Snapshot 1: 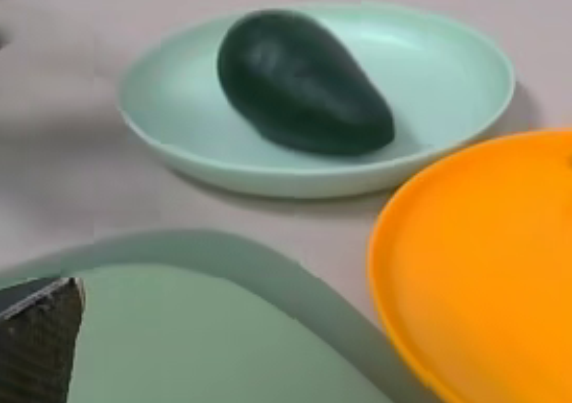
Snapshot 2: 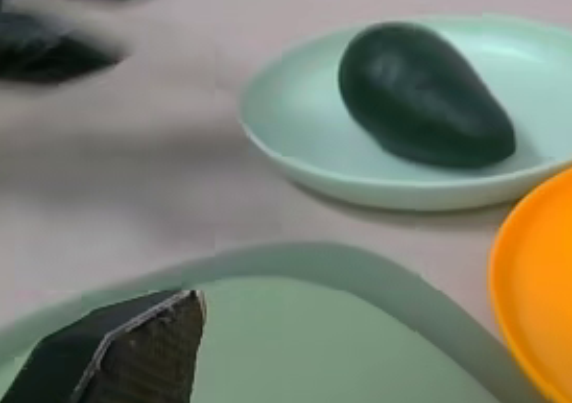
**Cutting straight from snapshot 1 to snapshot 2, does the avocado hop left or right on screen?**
Right

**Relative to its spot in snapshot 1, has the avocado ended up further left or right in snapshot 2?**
Right

